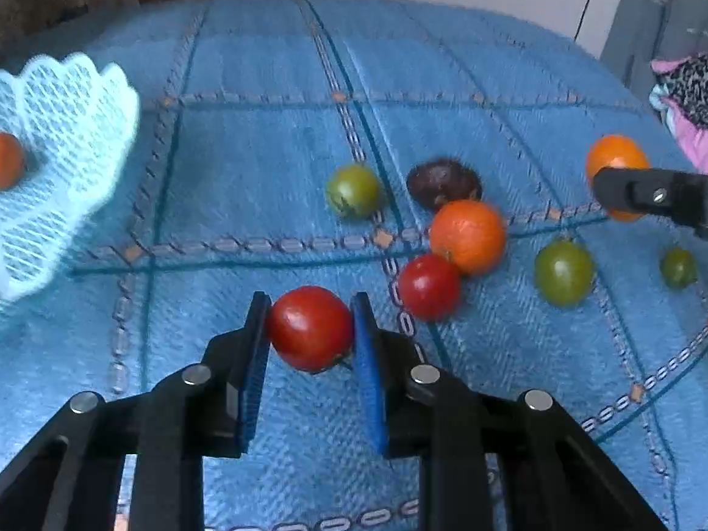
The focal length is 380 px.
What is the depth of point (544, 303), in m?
0.169
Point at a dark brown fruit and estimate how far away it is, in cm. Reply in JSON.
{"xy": [443, 183], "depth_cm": 18.1}
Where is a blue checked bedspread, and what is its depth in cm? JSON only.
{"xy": [250, 152], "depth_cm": 22.6}
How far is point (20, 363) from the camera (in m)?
0.125
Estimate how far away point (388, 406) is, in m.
0.073
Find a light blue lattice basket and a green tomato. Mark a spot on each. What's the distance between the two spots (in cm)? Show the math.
Light blue lattice basket: pixel (80, 104), depth ≈ 20.1 cm
Green tomato: pixel (352, 190), depth ≈ 18.6 cm
Difference across the image ≈ 17.7 cm
Depth difference = 20.1 − 18.6 = 1.5 cm
Straight-line distance = √(difference across the image² + depth difference²) = √(17.7² + 1.5²) = 17.8 cm
